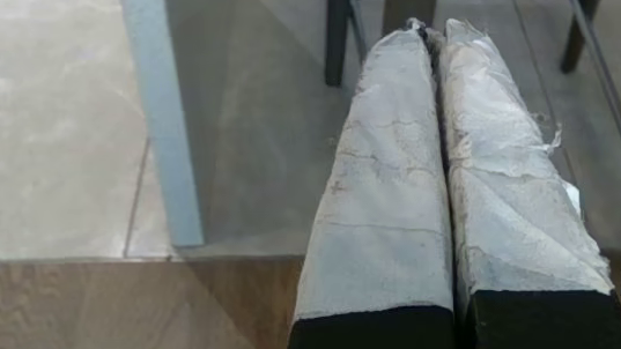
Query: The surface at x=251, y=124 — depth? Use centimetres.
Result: 113 cm.
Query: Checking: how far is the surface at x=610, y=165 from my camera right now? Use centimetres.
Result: 108 cm.
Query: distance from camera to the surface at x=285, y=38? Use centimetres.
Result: 126 cm.
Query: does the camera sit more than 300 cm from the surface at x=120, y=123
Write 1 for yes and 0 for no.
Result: 0
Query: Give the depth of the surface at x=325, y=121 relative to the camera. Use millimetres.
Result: 1132 mm.
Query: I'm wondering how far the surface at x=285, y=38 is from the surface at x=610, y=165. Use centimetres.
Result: 56 cm.
